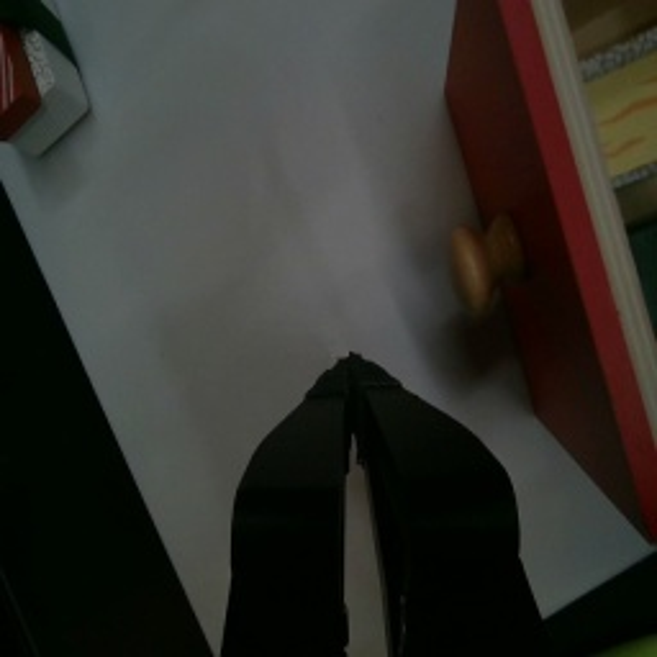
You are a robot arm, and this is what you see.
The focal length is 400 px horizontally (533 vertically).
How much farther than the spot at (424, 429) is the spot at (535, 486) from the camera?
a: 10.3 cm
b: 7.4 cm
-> b: 7.4 cm
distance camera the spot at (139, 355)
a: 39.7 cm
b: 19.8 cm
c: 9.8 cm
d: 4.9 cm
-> b: 19.8 cm
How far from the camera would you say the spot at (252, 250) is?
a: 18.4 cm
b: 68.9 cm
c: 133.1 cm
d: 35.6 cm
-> a: 18.4 cm
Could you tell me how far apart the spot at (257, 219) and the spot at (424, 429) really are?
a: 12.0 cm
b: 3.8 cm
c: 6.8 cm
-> a: 12.0 cm
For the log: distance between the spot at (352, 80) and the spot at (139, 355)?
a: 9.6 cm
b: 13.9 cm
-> b: 13.9 cm
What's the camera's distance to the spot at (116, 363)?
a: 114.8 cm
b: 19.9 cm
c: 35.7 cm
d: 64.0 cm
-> b: 19.9 cm
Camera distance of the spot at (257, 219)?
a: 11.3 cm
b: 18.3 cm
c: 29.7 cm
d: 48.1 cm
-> b: 18.3 cm
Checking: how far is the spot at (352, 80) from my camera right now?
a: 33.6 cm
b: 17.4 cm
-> b: 17.4 cm
